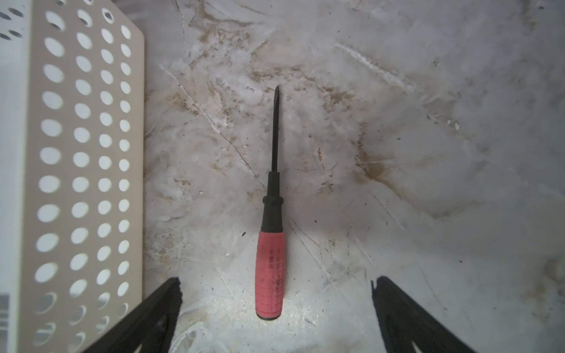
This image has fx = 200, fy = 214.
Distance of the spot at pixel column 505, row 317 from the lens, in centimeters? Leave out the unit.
12.9

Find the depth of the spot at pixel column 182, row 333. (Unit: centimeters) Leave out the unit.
16.3

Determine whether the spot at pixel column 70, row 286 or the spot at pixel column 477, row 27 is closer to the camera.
spot at pixel column 70, row 286

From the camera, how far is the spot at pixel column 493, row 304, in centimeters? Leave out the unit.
13.1

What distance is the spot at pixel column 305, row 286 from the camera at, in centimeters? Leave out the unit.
15.0

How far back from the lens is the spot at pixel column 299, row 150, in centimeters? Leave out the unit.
15.7

